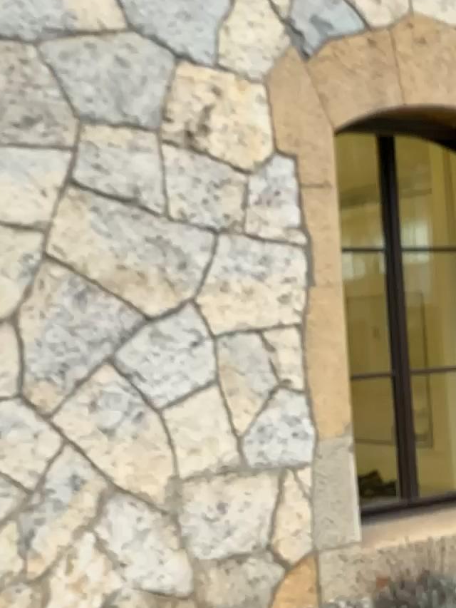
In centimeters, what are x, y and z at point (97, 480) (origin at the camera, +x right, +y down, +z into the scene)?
(-48, 65, 435)

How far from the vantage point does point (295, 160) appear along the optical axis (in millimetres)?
4930

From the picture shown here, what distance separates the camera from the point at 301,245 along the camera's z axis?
4.92m

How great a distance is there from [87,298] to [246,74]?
1.22m

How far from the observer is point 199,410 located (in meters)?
4.62

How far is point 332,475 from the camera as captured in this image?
4.94 meters

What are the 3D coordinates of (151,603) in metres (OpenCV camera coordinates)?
(-0.29, 1.12, 4.41)

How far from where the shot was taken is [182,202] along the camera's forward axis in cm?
462

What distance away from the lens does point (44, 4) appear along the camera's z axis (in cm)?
432

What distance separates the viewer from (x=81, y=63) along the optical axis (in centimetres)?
439

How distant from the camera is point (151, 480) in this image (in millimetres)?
4473

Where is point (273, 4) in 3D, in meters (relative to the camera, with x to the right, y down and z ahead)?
(0.20, -1.30, 4.91)

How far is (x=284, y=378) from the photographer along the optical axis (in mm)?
4860
